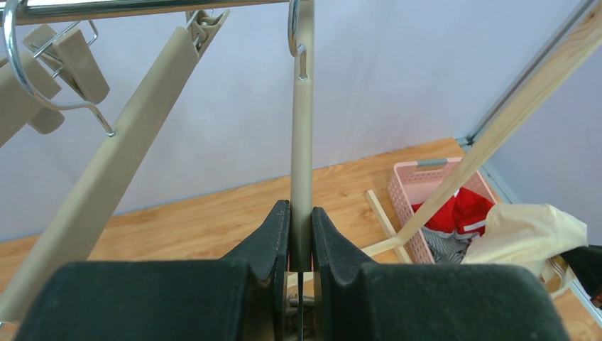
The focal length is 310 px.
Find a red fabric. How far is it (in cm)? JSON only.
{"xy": [463, 212], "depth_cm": 65.9}
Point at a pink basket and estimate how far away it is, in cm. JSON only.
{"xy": [419, 175], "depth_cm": 74.8}
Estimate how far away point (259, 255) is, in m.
0.086
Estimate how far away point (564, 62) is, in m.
0.287
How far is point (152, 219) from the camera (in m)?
0.641
